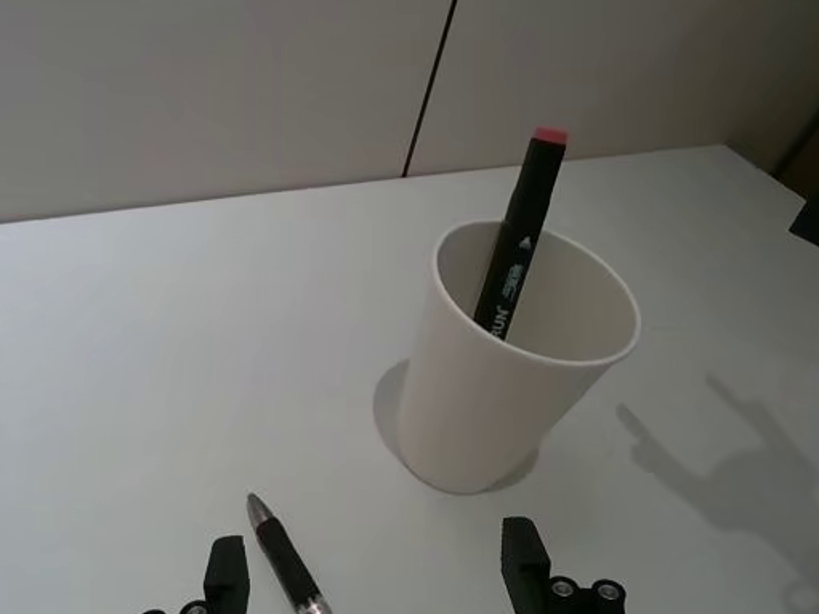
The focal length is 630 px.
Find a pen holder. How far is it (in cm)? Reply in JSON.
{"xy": [475, 414], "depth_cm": 25.5}
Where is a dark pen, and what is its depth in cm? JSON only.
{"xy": [300, 585], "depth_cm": 24.9}
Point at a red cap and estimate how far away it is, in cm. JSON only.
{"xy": [550, 135], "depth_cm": 25.3}
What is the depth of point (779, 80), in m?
0.651
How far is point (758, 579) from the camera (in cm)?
31.1
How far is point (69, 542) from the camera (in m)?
0.248
